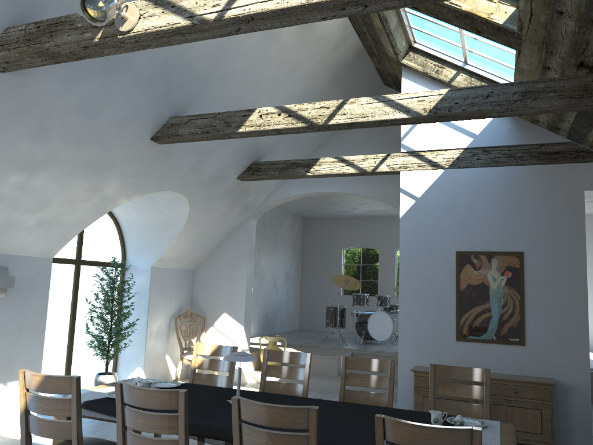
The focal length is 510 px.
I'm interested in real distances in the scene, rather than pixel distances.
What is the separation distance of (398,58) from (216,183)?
2921mm

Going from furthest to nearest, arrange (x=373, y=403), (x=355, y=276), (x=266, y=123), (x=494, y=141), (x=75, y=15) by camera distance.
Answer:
(x=355, y=276) > (x=494, y=141) > (x=266, y=123) > (x=373, y=403) > (x=75, y=15)

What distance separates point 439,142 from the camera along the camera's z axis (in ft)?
20.9

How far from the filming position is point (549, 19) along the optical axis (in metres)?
3.77

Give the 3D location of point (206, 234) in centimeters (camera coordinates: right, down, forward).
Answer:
(-143, 20, 814)

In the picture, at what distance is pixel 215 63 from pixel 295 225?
8257mm

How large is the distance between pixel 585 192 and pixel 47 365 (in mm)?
6877

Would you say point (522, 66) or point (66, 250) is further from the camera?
point (66, 250)

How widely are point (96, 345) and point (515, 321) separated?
5.24m

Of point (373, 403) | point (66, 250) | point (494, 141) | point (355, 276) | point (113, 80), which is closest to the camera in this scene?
point (373, 403)

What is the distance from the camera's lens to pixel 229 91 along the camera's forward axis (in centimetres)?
578

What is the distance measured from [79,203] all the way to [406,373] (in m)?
4.23

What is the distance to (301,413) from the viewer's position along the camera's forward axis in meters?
2.48

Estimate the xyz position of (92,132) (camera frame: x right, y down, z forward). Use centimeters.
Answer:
(-196, -86, 495)

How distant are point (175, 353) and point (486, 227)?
522 centimetres

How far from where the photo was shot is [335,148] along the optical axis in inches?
324

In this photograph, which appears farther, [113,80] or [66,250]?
[66,250]

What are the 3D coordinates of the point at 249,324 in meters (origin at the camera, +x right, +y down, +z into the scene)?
(-0.78, 1.70, 8.59)

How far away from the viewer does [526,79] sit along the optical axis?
4.94 metres

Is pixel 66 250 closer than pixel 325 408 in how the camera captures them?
No

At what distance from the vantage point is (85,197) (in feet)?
18.4

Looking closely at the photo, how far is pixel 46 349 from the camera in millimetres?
6605

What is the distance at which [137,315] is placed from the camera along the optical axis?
7.77m
